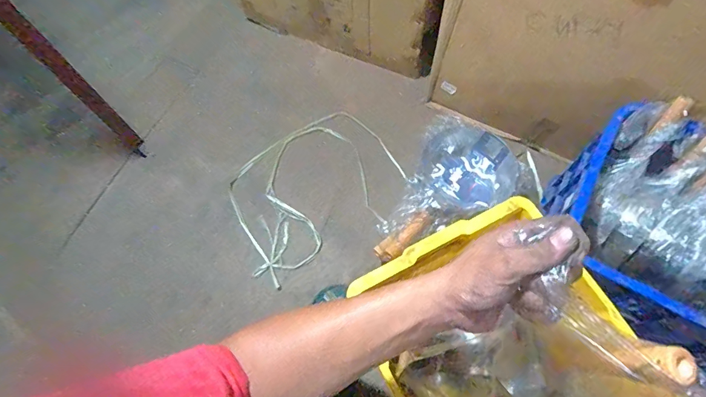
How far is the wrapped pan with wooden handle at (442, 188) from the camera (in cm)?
94.7
